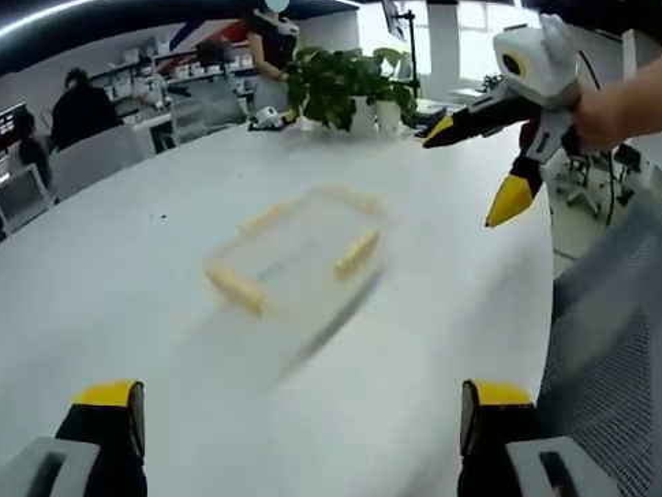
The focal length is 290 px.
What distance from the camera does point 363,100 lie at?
0.73 m

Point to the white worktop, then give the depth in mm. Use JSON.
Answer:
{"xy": [133, 288], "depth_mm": 307}

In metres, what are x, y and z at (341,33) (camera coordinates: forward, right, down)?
(4.814, 0.294, -4.475)

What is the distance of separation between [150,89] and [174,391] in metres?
5.06

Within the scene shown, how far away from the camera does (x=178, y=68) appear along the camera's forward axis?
3675mm

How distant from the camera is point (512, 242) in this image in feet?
1.15

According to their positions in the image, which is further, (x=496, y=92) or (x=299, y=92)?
(x=299, y=92)

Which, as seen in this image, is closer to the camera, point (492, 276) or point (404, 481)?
point (404, 481)

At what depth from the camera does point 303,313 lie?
0.898 ft

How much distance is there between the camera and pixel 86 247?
40.0 cm

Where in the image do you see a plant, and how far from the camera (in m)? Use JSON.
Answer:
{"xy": [343, 81], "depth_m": 0.665}

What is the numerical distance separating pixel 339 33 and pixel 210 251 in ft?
20.85

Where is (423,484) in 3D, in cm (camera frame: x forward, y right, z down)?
(13.7, 6.4, 15.5)

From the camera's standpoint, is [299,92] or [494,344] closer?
[494,344]

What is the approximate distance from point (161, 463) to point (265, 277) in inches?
8.79

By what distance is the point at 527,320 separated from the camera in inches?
9.51

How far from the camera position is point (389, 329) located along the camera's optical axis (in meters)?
0.25

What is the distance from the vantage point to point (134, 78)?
3.43 metres

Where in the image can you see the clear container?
(295,262)

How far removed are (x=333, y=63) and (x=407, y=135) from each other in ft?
1.02
